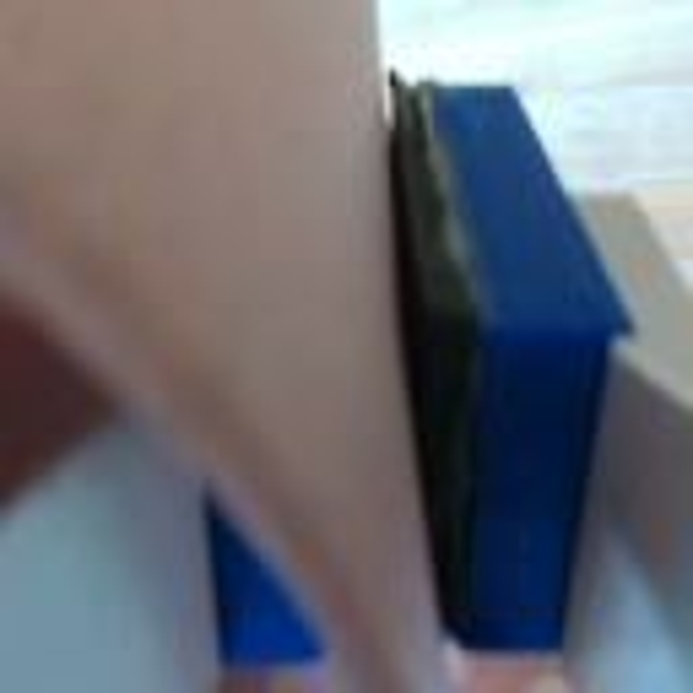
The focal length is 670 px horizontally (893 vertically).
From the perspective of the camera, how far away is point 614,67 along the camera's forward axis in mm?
311

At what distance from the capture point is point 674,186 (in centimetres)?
32.9

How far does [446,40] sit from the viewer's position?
30.7 centimetres

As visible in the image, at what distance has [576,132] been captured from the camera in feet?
1.06

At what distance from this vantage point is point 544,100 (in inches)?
12.50

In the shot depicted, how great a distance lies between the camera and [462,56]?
12.19 inches

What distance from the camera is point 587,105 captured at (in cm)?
31.9

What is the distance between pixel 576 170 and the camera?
0.33m
